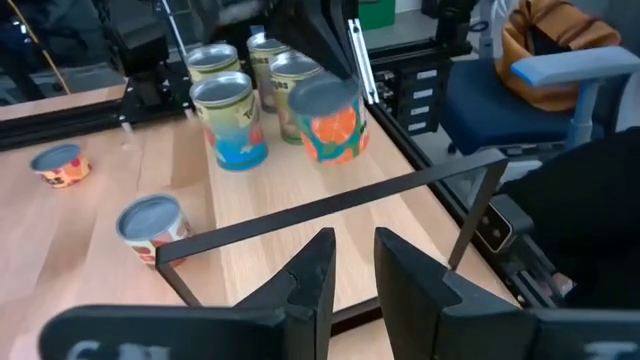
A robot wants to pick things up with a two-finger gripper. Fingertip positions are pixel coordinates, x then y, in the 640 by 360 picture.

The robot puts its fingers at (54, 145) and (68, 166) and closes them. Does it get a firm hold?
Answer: No

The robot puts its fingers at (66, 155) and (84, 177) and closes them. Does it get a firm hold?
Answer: Yes

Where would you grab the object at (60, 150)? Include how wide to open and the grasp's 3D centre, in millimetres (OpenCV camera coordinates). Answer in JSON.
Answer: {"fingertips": [[35, 185], [95, 155]], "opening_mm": 86, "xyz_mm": [-385, -20, 481]}

